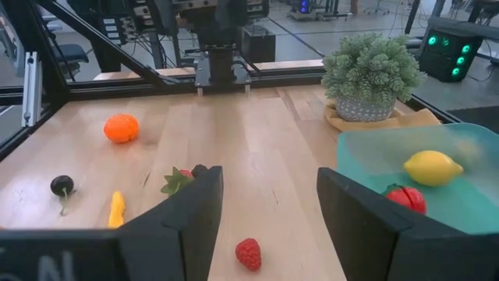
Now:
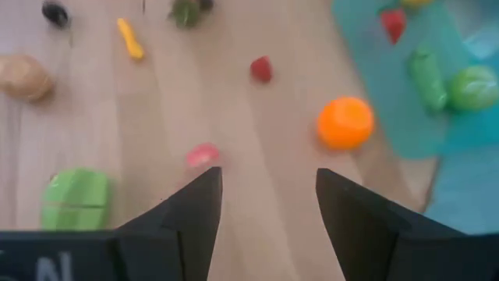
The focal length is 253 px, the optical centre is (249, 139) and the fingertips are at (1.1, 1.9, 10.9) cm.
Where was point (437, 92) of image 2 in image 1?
out of view
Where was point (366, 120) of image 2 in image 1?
out of view
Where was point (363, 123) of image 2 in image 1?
out of view
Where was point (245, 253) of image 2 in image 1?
out of view
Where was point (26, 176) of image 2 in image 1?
out of view
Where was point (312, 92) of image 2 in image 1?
out of view
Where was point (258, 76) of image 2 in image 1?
[242, 263]
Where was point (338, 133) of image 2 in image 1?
out of view
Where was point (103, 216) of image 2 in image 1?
out of view
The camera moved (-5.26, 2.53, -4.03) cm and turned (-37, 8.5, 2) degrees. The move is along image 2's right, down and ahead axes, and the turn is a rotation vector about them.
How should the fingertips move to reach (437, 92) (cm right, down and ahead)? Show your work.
Match in image 1: out of view, so can't triangulate
Estimated depth: about 27.5 cm
Right of the camera: about 20.8 cm
Down from the camera: about -5.1 cm
From the fingertips = (right, down, depth) - fingertips = (20.8, -5.1, 27.5) - (1.1, 1.9, 10.9) = (19.7, -7.0, 16.6) cm
Would the fingertips close on that exact spot? no
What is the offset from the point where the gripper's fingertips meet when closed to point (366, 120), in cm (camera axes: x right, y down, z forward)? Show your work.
Match in image 1: out of view, so can't triangulate
Estimated depth: about 23.7 cm
Right of the camera = (x - centre x) * depth / focal length = (366 - 249) * 23.7 / 253 = 11.0 cm
Down from the camera = (y - centre y) * depth / focal length = (120 - 139) * 23.7 / 253 = -1.8 cm
From the fingertips = (right, down, depth) - fingertips = (11.0, -1.8, 23.7) - (1.1, 1.9, 10.9) = (9.9, -3.7, 12.8) cm
Would the fingertips close on that exact spot? no
